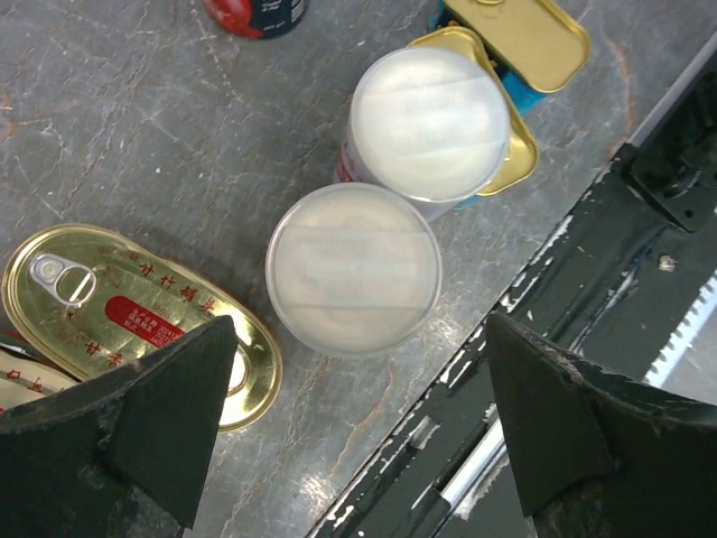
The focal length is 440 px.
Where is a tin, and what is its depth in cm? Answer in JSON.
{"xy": [91, 297], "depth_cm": 22.0}
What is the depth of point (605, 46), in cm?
33.1
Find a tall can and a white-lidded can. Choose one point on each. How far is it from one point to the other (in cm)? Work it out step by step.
Tall can: at (252, 19), depth ≈ 26.7 cm
White-lidded can: at (427, 139), depth ≈ 16.9 cm
Offset across the image ≈ 13.9 cm
Depth offset = 26.7 - 16.9 = 9.8 cm
Straight-line distance = sqrt(offset across the image^2 + depth offset^2) = sqrt(13.9^2 + 9.8^2) = 17.0 cm
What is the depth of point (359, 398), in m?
0.27
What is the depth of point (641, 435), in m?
0.06
